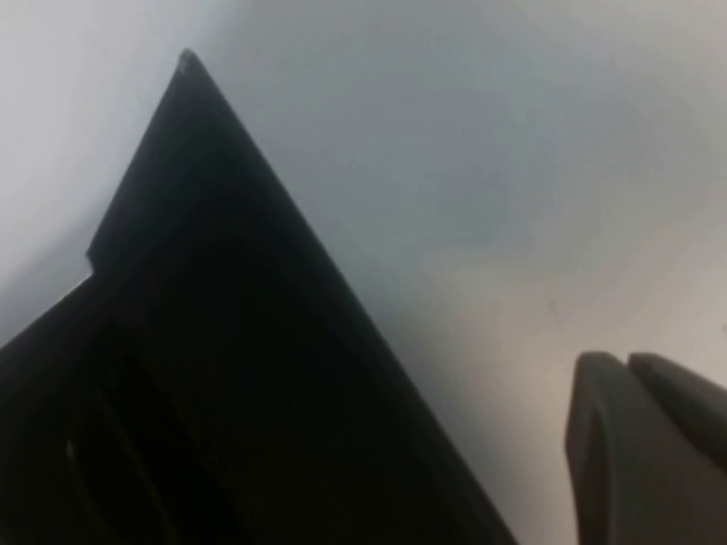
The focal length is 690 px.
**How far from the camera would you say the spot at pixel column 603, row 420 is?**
0.096 m

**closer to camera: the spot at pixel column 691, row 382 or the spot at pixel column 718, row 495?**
the spot at pixel column 718, row 495

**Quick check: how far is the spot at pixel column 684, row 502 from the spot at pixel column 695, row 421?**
0.030 m

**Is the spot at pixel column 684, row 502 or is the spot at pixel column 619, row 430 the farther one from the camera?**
the spot at pixel column 619, row 430

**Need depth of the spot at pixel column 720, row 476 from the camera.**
0.070 m

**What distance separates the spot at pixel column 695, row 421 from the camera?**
0.088 m

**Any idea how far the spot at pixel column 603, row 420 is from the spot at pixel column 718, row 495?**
0.032 m

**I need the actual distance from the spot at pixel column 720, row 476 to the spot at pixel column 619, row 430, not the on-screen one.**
0.017 m

